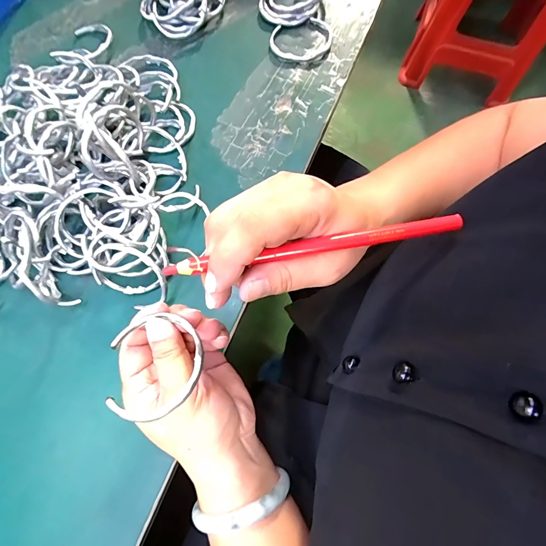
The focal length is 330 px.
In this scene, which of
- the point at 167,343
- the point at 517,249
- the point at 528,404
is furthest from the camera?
the point at 167,343

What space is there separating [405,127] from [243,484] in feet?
4.043

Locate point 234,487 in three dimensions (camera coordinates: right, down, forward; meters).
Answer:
(-0.024, 0.134, 0.209)

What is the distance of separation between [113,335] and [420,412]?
0.257 meters

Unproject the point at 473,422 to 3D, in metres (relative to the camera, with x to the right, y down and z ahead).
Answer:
(0.083, 0.062, 0.138)

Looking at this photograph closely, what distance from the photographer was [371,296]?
0.224 metres

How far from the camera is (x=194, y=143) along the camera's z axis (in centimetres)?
33.8

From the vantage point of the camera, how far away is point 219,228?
0.179m

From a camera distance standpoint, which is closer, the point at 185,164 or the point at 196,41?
the point at 185,164

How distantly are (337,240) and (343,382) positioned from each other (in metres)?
0.086

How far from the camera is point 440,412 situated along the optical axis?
0.479 feet

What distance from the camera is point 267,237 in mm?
157

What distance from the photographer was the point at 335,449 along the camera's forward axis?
0.197 m

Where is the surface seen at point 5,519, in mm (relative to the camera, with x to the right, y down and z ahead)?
(-209, 193, 261)

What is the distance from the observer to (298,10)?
14.26 inches

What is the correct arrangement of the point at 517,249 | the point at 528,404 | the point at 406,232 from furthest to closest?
the point at 406,232 → the point at 517,249 → the point at 528,404

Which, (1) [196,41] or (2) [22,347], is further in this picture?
(1) [196,41]

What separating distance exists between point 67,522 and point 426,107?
53.54 inches

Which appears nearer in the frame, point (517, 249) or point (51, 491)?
point (517, 249)

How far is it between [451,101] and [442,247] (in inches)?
49.85

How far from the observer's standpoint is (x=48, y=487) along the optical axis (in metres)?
0.269

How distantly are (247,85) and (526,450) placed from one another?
0.372 m

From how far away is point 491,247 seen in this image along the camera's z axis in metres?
0.173
